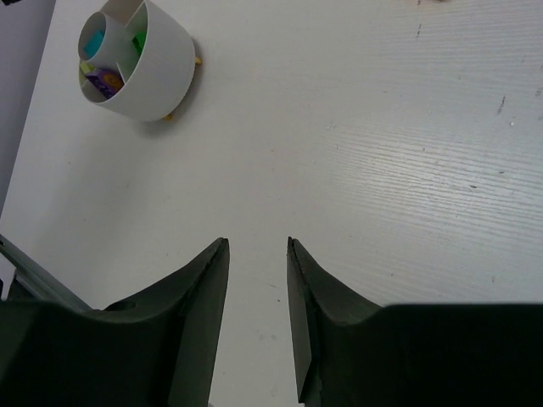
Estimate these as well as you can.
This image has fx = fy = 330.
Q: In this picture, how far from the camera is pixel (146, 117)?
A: approximately 45.1 centimetres
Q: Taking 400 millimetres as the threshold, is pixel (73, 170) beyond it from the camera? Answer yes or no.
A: yes
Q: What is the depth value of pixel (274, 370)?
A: approximately 34.3 centimetres
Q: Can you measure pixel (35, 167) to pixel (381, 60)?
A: approximately 72.6 centimetres
